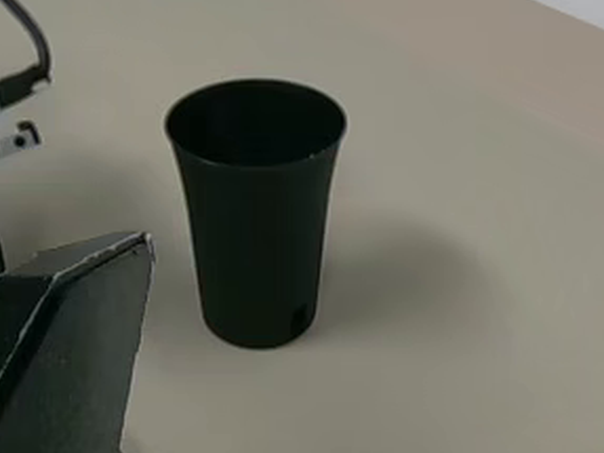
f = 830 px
farther of the spot at pixel <371, 245> and the spot at pixel <579, 386> - the spot at pixel <371, 245>
depth reading for the spot at pixel <493, 437> - 37.5 centimeters
depth reading for the spot at pixel <247, 405> - 38.8 centimeters
the spot at pixel <588, 367> / the spot at pixel <493, 437> distance - 6.9 centimeters
camera-to-spot at pixel <588, 367> distance - 40.9 centimeters
